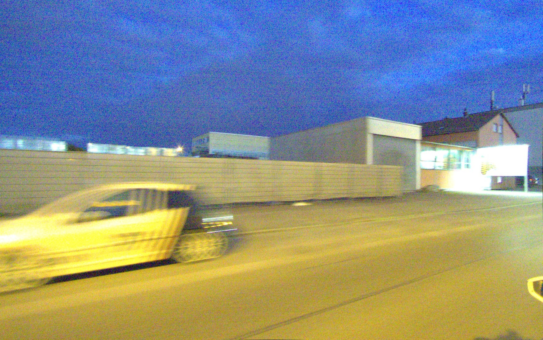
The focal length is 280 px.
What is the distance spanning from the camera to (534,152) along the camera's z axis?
46.9 meters

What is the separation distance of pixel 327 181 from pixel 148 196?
11498mm

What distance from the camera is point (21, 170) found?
336 inches

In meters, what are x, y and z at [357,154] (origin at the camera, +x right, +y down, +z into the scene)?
(6.58, -1.29, 21.79)

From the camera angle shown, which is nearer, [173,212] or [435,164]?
[173,212]

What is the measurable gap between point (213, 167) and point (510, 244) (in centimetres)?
970

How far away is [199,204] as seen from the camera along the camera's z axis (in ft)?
16.3

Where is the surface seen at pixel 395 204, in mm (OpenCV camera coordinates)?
(6424, 1629, 14691)

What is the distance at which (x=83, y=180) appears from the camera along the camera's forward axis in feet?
30.7

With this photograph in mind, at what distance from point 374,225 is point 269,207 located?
5108 millimetres

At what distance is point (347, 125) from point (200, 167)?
1498 cm

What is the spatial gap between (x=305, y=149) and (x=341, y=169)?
12230 millimetres

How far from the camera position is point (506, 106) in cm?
5037

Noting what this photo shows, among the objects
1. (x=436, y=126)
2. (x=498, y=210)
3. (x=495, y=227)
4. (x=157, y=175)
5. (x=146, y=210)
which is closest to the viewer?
(x=146, y=210)

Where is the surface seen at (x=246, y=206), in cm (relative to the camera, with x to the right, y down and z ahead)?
(-125, 152, 1292)

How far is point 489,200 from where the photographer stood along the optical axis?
1812cm

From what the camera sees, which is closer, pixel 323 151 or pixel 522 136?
pixel 323 151

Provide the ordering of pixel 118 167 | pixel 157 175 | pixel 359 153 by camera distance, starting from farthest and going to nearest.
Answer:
1. pixel 359 153
2. pixel 157 175
3. pixel 118 167

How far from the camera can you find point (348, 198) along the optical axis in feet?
56.9

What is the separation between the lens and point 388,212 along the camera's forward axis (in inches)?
465

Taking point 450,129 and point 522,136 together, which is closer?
point 450,129

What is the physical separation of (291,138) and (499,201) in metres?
18.1

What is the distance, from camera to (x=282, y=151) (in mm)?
31268
